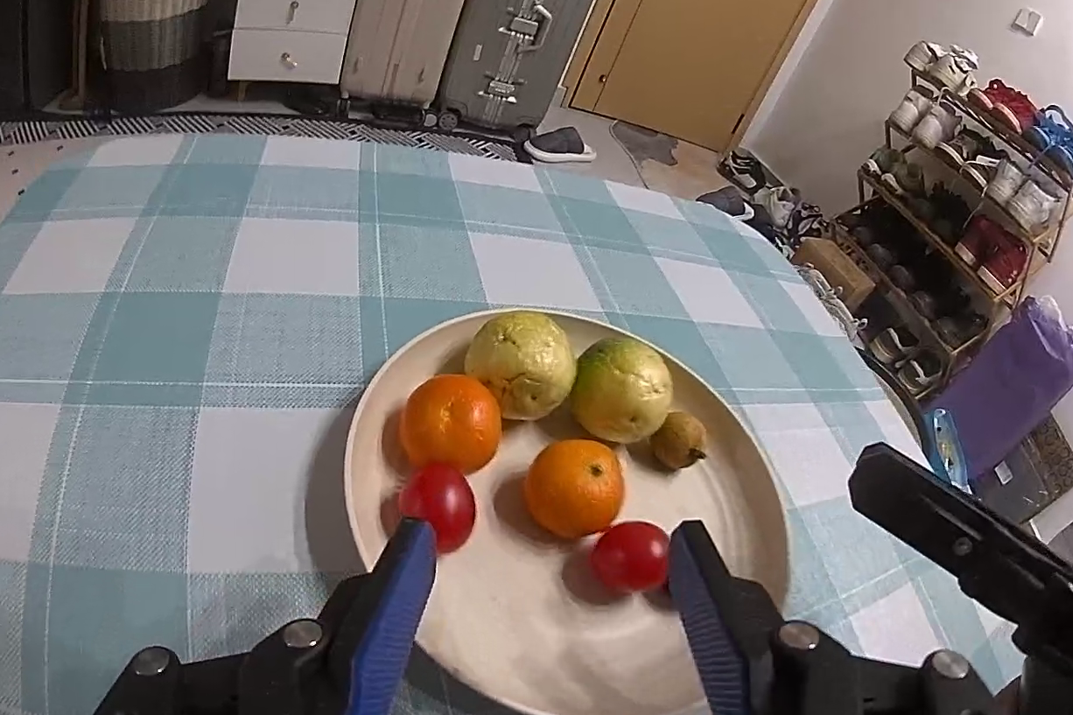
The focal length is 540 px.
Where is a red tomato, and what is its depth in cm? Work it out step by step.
Location: (438, 495)
Endpoints: (413, 476), (469, 533)
Apparent size = √((469 - 413)² + (533 - 476)²) = 80 px
Real size ≈ 3.3 cm
Distance from the camera = focal length · real size / apparent size = 540 · 3.3 / 80 = 22.3 cm
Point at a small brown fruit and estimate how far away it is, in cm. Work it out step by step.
Location: (681, 439)
Endpoints: (664, 465), (698, 419)
Apparent size = √((698 - 664)² + (465 - 419)²) = 57 px
Real size ≈ 3.2 cm
Distance from the camera = focal length · real size / apparent size = 540 · 3.2 / 57 = 30.3 cm
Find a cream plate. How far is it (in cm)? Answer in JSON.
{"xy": [521, 621], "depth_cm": 21.6}
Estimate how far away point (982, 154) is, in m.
1.299
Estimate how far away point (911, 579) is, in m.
0.326
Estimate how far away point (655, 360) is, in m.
0.283
